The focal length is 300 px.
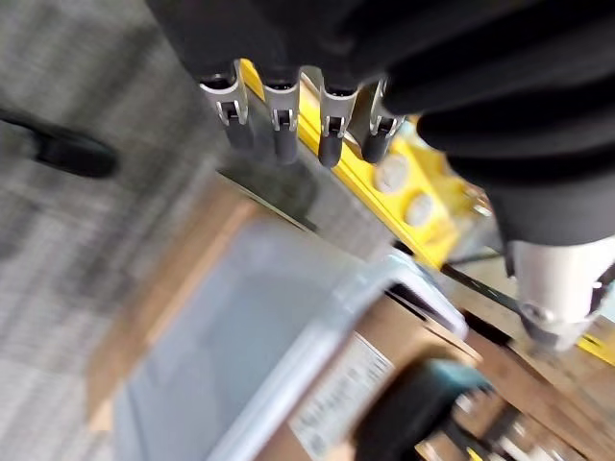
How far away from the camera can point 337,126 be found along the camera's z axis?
0.139 meters

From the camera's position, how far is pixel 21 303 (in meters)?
0.543

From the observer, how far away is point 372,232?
3.233 feet

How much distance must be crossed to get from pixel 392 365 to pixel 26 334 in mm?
687

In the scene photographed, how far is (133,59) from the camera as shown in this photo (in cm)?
49.1

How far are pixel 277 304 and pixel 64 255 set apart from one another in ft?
1.483

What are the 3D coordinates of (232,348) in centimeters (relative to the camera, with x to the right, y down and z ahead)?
(-10.9, 13.5, 39.6)

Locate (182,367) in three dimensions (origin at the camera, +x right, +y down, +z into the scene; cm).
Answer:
(-19.8, 18.1, 44.7)

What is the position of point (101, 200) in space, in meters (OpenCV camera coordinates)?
(-0.391, -0.087, 0.548)

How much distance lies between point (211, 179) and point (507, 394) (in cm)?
181.6

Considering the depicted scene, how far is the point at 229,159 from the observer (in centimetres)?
63.7

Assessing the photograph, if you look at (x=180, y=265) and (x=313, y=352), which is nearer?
(x=313, y=352)

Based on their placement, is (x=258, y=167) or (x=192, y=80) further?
(x=258, y=167)

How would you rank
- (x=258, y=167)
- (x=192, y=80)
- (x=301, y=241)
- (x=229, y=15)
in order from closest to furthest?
(x=229, y=15)
(x=301, y=241)
(x=192, y=80)
(x=258, y=167)

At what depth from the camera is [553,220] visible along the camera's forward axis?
97 mm

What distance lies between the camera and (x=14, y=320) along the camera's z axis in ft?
1.792

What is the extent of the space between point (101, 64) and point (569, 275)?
25.39 inches

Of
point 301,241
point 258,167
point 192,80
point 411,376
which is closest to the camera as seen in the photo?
point 411,376

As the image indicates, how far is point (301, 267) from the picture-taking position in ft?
1.287

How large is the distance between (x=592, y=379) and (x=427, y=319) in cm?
128.5

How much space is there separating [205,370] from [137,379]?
0.188m

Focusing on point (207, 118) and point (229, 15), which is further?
point (207, 118)

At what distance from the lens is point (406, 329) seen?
0.300 metres
